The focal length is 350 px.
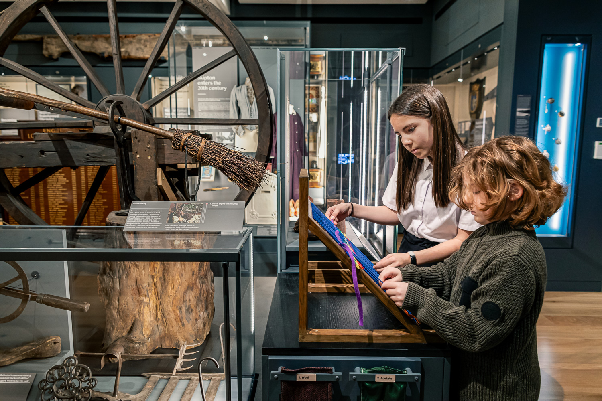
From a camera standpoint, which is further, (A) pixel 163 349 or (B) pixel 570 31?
(B) pixel 570 31

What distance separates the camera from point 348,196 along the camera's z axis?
2.13m

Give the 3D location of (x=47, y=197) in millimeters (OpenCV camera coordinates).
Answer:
(-2667, -27, 3631)

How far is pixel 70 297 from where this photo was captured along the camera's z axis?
51.5 inches

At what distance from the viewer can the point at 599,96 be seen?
297 cm

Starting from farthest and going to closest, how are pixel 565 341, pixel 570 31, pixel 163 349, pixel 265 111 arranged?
pixel 570 31, pixel 565 341, pixel 265 111, pixel 163 349

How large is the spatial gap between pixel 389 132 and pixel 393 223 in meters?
0.64

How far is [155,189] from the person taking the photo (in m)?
1.53

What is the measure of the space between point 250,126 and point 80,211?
79.1 inches

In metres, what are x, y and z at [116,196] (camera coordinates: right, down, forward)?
(-1.98, -0.04, 3.70)

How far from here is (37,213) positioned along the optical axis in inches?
143

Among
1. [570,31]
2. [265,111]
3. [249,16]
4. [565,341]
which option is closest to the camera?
[265,111]

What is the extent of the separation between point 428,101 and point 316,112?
0.93 metres

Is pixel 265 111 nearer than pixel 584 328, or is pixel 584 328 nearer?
pixel 265 111

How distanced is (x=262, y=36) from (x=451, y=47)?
1.96 meters

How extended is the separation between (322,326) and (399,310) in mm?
229

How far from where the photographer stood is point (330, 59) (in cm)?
198

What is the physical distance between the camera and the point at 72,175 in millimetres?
3576

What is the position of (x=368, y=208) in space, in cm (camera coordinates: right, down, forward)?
(31, 4, 161)

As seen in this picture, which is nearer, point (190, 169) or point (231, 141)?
point (190, 169)

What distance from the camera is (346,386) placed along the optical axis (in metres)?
0.96

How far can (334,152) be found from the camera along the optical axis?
2.11 meters

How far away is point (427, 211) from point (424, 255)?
220 millimetres
